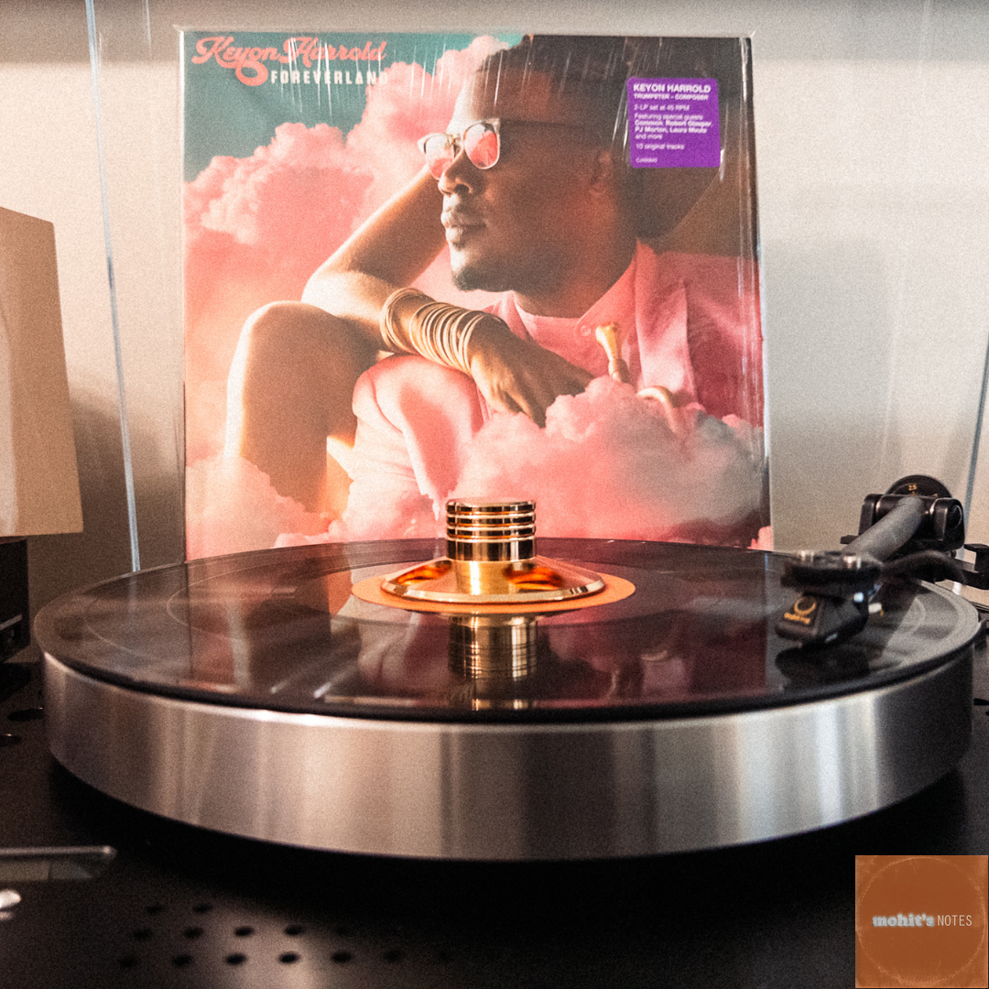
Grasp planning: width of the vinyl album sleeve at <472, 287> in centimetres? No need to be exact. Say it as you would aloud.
thirty-two centimetres
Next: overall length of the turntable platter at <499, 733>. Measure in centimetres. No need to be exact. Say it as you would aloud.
twenty-nine centimetres
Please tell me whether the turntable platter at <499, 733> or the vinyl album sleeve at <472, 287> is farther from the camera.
the vinyl album sleeve
